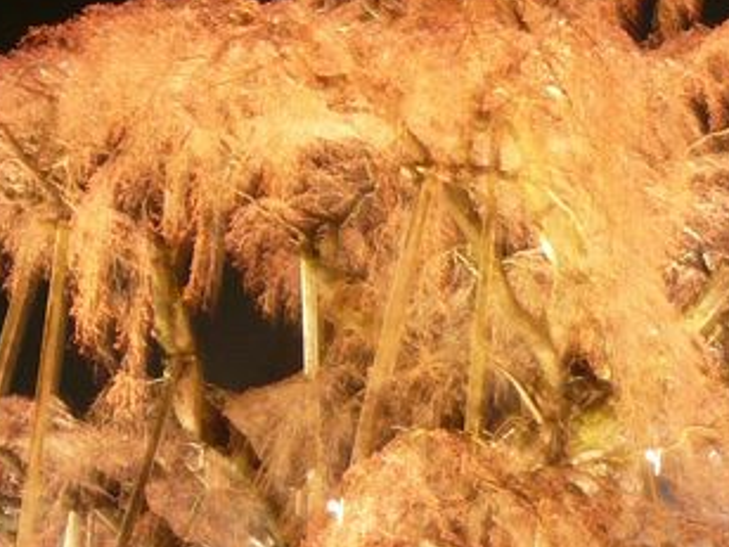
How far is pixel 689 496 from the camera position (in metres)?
15.2

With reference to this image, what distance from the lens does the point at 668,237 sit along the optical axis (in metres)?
14.5

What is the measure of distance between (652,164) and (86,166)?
5.75m

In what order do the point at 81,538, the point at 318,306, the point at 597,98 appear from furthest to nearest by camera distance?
the point at 81,538
the point at 318,306
the point at 597,98

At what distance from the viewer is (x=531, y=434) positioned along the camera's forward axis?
1653 centimetres

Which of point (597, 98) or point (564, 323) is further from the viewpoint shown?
point (564, 323)

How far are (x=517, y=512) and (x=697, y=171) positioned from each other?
233 inches

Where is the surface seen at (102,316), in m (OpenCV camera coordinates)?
(-2.62, 0.44, 14.40)

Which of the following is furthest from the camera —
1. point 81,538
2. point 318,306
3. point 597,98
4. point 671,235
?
point 81,538

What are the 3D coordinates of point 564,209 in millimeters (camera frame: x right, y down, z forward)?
(1957, -629, 13627)

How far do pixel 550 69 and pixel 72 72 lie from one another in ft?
14.8

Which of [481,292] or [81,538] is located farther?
[81,538]

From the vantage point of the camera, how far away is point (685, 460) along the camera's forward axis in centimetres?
1428

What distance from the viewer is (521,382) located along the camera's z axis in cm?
1755

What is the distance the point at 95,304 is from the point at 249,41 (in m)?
2.95

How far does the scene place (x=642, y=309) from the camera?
40.4 feet

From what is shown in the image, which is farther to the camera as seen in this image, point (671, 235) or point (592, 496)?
point (671, 235)

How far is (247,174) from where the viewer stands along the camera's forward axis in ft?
46.0

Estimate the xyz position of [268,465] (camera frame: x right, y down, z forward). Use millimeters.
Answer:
(-1207, 2420, 17668)

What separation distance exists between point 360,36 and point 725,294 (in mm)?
5920

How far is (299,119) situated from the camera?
1299 cm

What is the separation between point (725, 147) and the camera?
54.8ft

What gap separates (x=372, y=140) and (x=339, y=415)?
17.3ft
